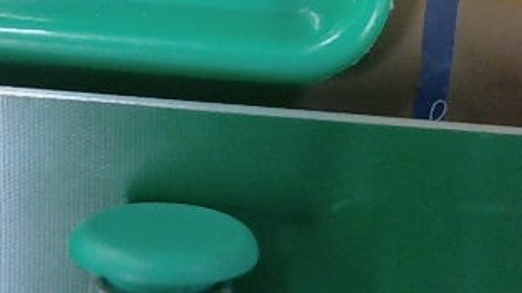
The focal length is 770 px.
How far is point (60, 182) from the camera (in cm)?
17.5
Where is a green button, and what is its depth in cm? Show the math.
Pixel: (159, 252)
Opposite edges: (70, 253), (257, 253)
Span in pixels = 257 − 70 = 187 px
True span ≈ 3.8 cm
Depth = focal length × true span / span in pixels = 770 × 3.8 / 187 = 15.6 cm
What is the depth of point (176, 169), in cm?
17.4
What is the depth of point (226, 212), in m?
0.175
